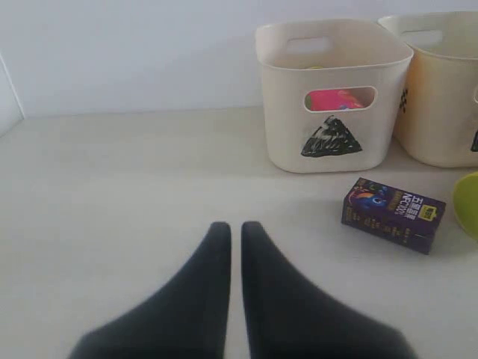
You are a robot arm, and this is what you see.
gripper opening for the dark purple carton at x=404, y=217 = 0.054 m.
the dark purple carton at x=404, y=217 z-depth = 0.357 m.
